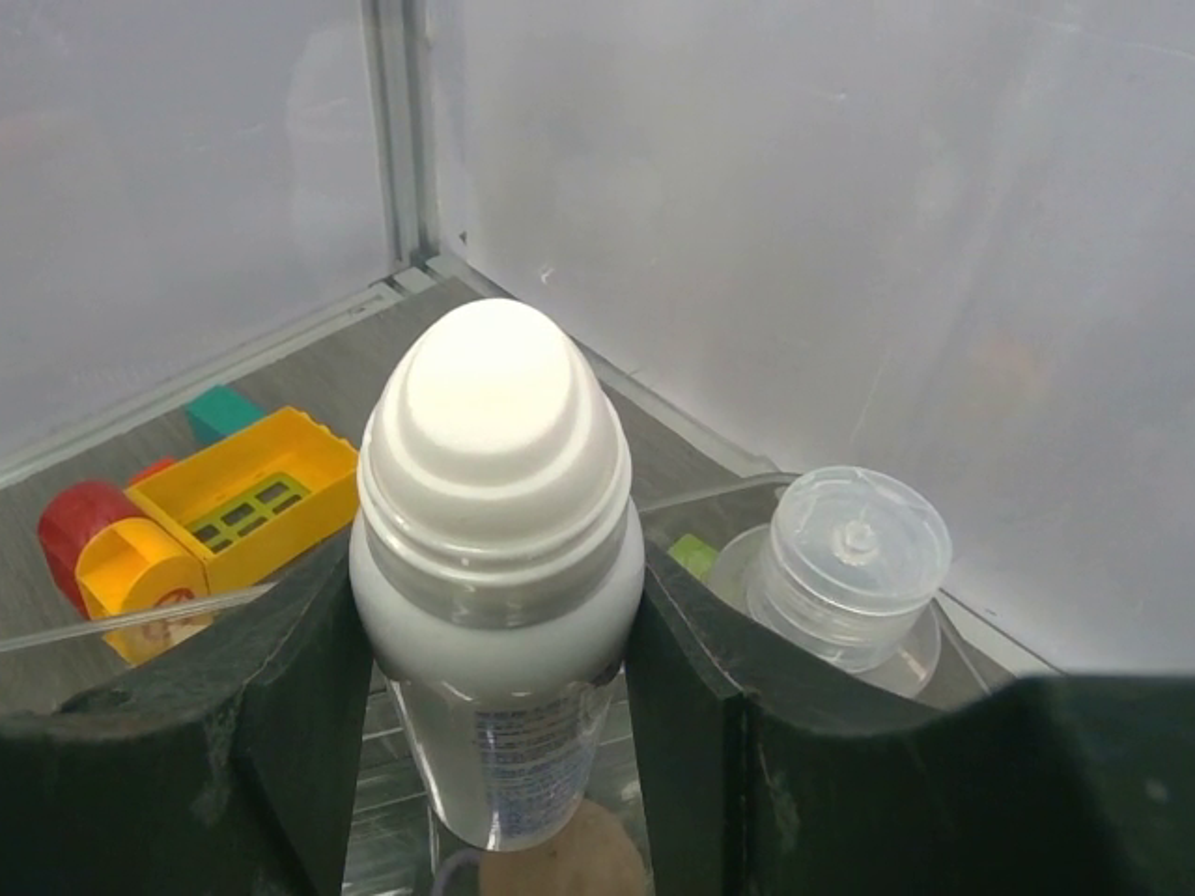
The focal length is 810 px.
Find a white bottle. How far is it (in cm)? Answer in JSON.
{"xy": [493, 549], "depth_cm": 10.4}
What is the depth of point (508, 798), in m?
0.16
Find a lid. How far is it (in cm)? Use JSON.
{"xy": [863, 546], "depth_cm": 12.6}
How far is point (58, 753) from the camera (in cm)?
3.2
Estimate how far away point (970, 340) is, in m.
0.34
